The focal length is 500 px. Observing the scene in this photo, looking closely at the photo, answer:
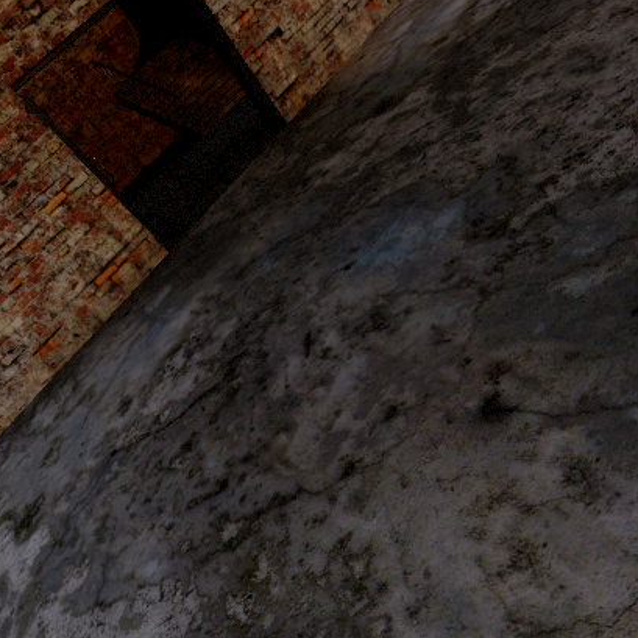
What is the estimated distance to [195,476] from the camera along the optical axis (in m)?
2.44

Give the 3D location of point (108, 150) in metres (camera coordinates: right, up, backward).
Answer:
(-5.85, 4.56, -13.93)

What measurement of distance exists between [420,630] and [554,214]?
178 cm

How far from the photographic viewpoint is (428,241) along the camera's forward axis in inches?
108

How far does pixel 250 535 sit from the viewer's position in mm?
1931

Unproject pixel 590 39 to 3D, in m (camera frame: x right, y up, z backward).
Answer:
(1.61, 1.64, -3.27)

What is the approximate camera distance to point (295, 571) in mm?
1685

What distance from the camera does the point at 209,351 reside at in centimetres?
338

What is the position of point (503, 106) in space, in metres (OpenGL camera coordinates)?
(1.13, 1.30, -3.34)

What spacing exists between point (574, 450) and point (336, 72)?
272 inches

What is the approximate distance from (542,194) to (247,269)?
7.51ft

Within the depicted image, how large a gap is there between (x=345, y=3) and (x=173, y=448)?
6.84m

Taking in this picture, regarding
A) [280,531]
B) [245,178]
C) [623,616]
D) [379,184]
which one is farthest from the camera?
[245,178]

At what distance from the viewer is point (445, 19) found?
5.65 meters

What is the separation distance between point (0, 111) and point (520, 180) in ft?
16.2

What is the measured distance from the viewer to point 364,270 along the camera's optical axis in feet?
9.56

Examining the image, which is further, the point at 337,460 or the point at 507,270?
the point at 507,270

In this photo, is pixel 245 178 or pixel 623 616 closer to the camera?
pixel 623 616

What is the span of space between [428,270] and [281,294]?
44.6 inches

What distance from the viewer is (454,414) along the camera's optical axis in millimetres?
1796

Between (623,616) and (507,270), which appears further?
(507,270)

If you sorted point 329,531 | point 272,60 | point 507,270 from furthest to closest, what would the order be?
point 272,60 → point 507,270 → point 329,531

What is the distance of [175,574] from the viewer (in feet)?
6.61
